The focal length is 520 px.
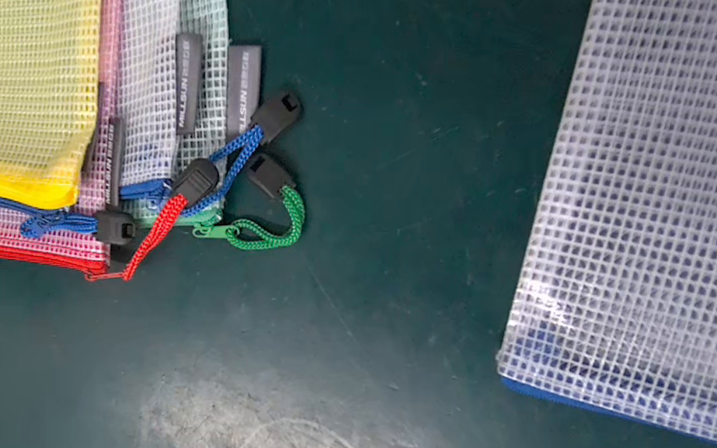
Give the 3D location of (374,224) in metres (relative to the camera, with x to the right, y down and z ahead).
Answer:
(0.004, 0.001, 0.204)

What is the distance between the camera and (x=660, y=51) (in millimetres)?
189

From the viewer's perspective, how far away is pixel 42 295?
0.23 meters

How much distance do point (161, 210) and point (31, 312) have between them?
10.0 centimetres

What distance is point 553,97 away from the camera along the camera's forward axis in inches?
7.70

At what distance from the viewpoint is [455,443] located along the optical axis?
8.01 inches

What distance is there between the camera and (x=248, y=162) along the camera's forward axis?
0.677ft

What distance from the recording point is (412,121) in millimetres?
201

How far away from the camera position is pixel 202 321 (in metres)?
0.21

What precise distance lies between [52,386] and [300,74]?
0.18 metres

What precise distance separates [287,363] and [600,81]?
13.8 centimetres

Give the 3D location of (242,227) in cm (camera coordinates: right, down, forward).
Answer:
(-4.7, 0.1, 20.7)

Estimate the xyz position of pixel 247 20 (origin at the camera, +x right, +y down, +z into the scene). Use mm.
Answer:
(-44, -73, 206)

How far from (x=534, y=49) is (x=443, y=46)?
2.7 centimetres

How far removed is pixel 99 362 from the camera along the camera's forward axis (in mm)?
224

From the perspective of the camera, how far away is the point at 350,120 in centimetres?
20.4

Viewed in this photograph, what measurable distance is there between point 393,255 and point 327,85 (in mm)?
63

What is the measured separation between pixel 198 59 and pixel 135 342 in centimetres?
11.8
